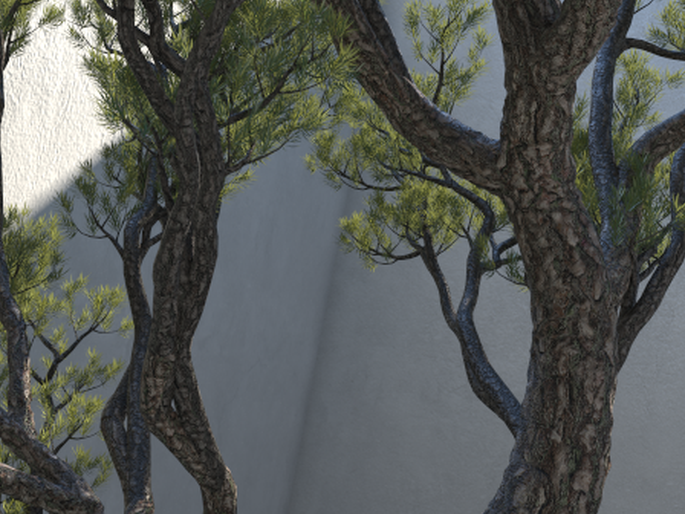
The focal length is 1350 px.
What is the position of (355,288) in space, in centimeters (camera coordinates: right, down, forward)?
(5, 12, 512)

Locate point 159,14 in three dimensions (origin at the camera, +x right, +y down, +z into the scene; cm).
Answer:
(-20, -26, 146)

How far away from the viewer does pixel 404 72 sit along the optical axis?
1915 mm

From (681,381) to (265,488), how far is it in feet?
5.00

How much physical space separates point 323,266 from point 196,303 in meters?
3.48

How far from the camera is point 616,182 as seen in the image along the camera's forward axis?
6.84 feet

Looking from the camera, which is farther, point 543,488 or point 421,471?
point 421,471

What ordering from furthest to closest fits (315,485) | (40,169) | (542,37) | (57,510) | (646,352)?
(315,485)
(646,352)
(40,169)
(57,510)
(542,37)

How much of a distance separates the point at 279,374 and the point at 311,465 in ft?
1.44

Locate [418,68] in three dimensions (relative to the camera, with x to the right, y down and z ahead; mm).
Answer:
(285, -710, 5151)

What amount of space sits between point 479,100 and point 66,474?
10.8 feet

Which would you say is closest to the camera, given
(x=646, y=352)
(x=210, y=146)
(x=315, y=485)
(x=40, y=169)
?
(x=210, y=146)

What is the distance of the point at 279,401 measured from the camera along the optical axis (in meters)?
4.91

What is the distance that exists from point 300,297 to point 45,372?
1485mm

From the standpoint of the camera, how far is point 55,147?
3543mm

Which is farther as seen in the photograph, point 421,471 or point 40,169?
point 421,471

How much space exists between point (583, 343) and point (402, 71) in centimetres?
46

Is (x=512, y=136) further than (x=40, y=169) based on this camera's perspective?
No

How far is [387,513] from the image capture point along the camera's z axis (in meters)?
4.94

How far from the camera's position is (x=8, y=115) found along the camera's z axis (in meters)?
3.36

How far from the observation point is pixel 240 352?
15.1ft

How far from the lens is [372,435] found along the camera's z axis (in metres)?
5.01

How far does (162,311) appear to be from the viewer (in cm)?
154
